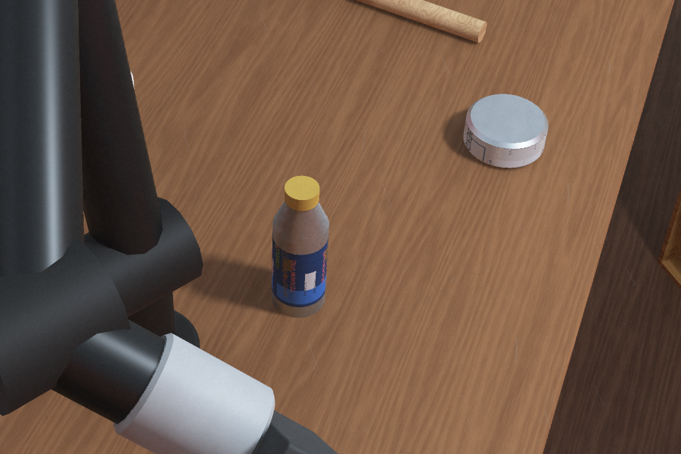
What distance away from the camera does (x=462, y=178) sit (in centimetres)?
137.4

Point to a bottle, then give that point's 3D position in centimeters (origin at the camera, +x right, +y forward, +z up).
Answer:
(299, 250), at (-3.5, 116.9, -2.0)

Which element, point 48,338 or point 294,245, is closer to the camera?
point 48,338

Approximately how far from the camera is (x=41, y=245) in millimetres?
769

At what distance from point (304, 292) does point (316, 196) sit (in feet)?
0.350

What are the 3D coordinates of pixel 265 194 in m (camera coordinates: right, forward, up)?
(-0.075, 1.344, 0.032)

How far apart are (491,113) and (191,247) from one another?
0.444m

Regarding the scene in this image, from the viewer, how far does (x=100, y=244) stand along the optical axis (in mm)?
1044

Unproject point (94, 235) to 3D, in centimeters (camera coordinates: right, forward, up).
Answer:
(-19.0, 104.3, -0.7)

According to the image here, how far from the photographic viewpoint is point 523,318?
1246 millimetres

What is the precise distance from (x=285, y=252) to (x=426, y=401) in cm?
17.9

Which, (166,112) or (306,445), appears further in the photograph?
(166,112)

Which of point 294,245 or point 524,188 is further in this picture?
point 524,188

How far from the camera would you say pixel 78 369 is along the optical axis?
76.7 centimetres

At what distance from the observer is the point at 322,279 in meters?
1.214

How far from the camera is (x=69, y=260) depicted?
77.2 centimetres

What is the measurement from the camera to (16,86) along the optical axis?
790 mm

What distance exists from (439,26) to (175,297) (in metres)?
0.489
